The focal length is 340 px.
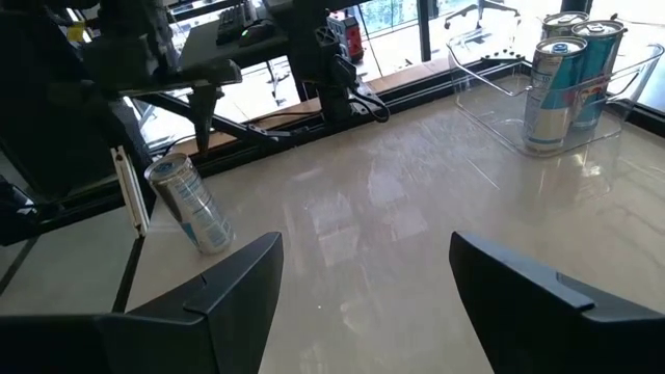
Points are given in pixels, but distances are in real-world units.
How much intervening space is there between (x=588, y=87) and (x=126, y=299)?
2.110ft

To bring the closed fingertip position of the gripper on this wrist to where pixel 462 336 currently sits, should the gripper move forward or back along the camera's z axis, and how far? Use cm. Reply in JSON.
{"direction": "forward", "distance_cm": 19.7}

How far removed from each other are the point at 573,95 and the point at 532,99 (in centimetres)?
4.4

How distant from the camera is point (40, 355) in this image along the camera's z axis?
0.036 m

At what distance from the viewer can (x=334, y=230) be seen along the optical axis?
44.4cm

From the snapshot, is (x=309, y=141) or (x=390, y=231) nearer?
(x=390, y=231)

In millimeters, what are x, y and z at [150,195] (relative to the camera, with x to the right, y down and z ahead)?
(-333, 14, 591)

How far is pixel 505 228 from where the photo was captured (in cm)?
38.7

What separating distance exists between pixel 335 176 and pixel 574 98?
1.095 ft

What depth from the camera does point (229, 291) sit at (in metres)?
0.067

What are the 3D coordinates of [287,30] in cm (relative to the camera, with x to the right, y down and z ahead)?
(-8.1, -25.0, 53.2)

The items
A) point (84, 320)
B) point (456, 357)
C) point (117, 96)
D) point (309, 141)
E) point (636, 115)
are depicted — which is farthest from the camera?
point (309, 141)

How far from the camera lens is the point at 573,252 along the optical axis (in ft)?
1.130

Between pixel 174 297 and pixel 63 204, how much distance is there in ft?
2.468

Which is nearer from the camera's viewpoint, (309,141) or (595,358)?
(595,358)

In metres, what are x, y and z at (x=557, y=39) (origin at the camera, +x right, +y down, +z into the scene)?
(0.265, -0.179, 0.403)

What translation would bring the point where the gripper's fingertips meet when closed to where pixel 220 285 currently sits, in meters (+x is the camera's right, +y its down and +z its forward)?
(-0.035, 0.002, -0.040)

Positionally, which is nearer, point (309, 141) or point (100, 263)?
point (100, 263)

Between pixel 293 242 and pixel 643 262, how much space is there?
37.3cm

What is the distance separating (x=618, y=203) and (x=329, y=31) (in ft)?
1.516

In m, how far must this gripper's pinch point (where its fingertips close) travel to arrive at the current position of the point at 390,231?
0.320

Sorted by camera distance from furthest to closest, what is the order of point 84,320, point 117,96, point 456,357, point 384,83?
point 384,83 → point 117,96 → point 456,357 → point 84,320

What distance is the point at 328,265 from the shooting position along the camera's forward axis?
0.402 meters

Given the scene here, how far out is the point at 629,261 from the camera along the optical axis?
324 mm

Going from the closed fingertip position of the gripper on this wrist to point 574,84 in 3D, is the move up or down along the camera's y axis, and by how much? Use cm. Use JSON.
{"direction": "up", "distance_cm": 14.3}

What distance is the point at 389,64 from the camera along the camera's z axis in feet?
9.092

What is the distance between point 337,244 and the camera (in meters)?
0.424
